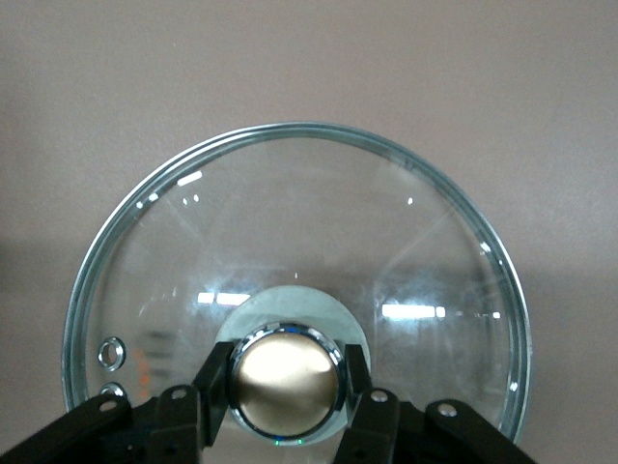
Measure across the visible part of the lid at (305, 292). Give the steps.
Actual size: about 23.4 cm
Edges: (72, 292), (520, 292)
Size in pixels = 520 - 72 = 448 px
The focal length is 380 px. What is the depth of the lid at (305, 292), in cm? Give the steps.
Distance = focal length * actual size / size in pixels = 380 * 23.4 / 448 = 19.8 cm
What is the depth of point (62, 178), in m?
0.209
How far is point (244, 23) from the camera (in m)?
0.209
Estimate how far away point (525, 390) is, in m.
0.191
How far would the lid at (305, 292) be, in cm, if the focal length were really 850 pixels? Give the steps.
Distance = focal length * actual size / size in pixels = 850 * 23.4 / 448 = 44.4 cm
